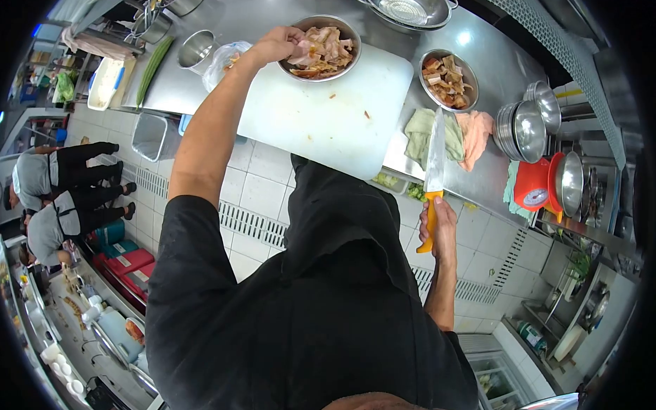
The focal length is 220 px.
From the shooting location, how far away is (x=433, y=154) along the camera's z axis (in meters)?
0.408

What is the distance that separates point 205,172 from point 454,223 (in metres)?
0.440

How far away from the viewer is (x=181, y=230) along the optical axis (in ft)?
0.635

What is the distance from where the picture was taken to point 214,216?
239mm

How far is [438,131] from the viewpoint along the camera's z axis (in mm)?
394

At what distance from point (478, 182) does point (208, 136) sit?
2.103 feet

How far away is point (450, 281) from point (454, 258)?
0.048 meters

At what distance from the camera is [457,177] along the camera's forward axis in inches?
20.07

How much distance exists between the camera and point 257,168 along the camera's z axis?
1.412 metres

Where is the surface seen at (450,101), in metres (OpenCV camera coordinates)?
(0.313, -0.262, 0.440)

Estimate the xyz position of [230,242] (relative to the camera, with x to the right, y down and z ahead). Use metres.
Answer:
(-0.744, 0.290, 1.529)

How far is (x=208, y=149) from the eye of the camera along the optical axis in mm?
254

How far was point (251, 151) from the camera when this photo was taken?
54.19 inches

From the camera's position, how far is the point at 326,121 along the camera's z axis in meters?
0.486

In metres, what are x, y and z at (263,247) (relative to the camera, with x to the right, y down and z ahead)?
(-0.463, 0.305, 1.488)
